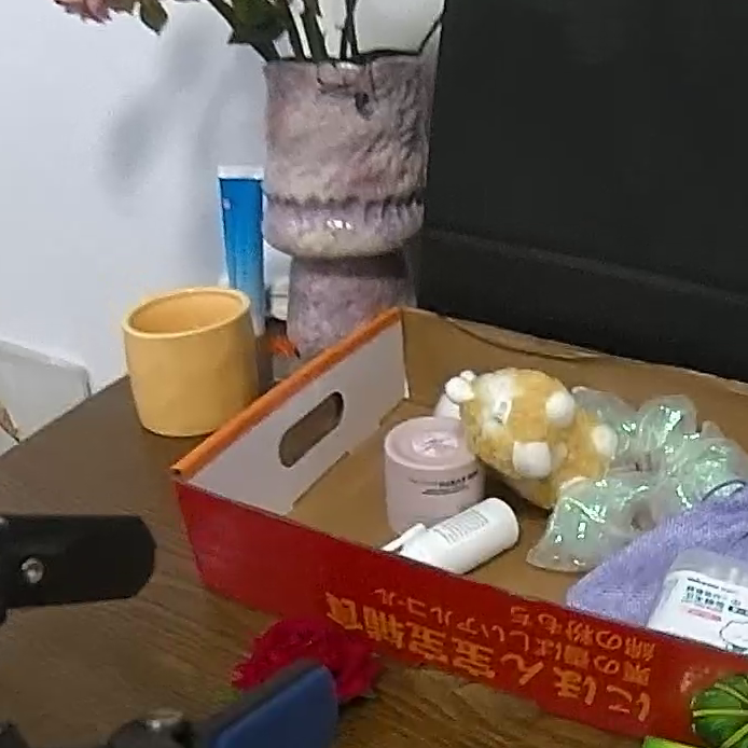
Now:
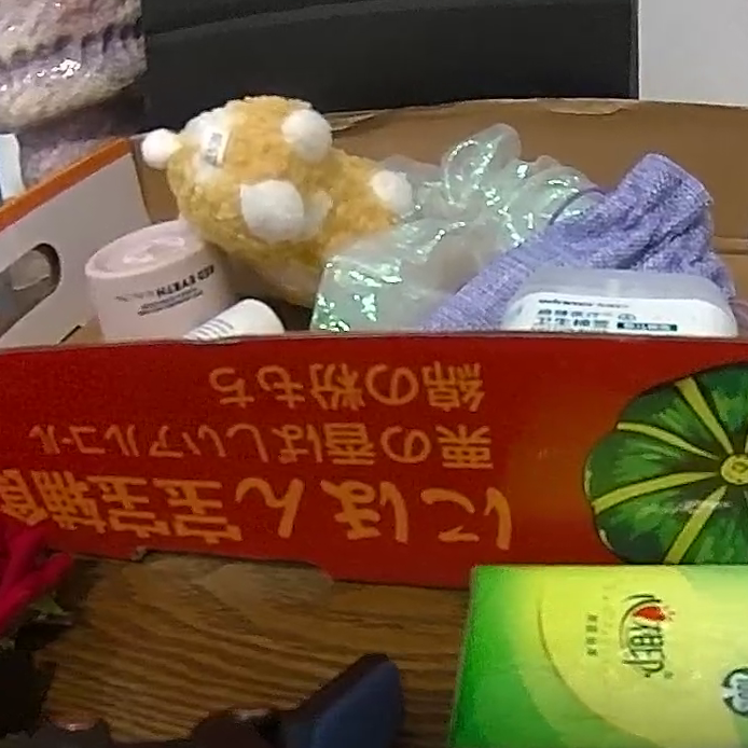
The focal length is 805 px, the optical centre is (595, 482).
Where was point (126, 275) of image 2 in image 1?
[420, 467]
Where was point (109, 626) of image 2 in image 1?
[397, 705]
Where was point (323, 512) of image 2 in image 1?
[549, 680]
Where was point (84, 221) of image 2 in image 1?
[364, 377]
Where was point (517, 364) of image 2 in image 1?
[673, 646]
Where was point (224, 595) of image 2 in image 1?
[473, 703]
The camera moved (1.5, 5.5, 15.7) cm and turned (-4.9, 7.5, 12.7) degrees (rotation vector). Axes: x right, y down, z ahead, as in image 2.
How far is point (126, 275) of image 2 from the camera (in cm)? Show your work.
Match in image 1: (420, 467)
Lens distortion: too large to triangulate
Estimated depth ~ 23.4 cm
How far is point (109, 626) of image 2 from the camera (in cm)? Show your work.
Match in image 1: (397, 705)
Lens distortion: too large to triangulate
Estimated depth ~ 17.6 cm
